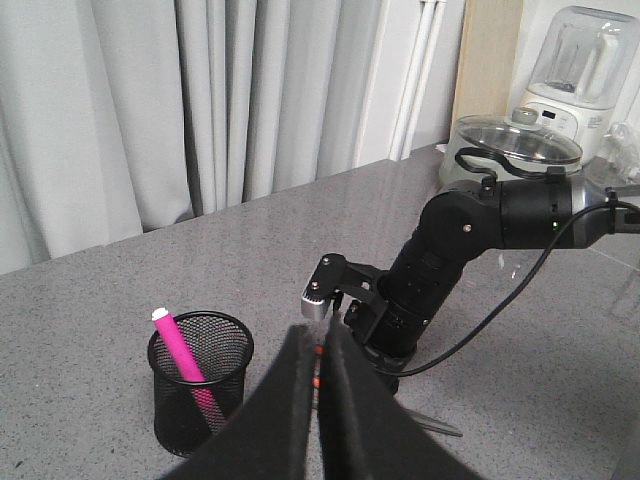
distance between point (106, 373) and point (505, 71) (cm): 115.6
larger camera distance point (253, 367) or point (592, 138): point (592, 138)
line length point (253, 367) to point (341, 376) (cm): 47.3
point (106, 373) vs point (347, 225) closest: point (106, 373)
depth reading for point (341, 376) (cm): 8.8
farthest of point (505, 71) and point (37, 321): point (505, 71)
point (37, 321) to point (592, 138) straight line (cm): 120.0
